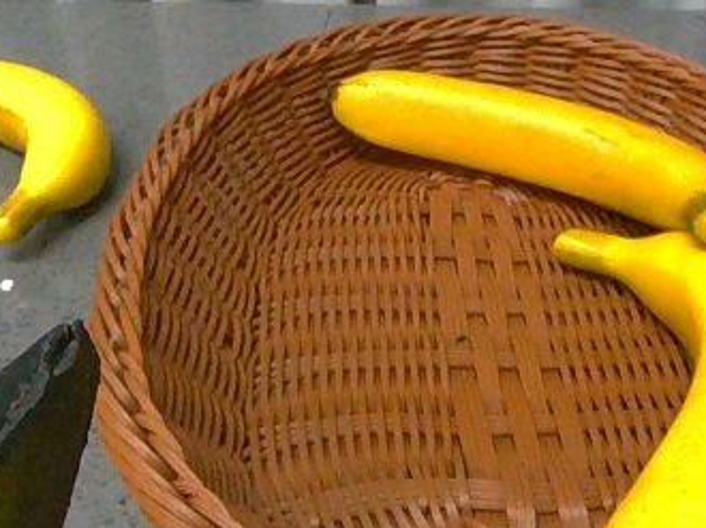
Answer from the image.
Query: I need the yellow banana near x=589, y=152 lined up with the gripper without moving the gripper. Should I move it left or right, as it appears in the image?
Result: Left.
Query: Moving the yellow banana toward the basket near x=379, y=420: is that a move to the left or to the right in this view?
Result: Left.
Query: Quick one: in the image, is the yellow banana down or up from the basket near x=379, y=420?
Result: Up.
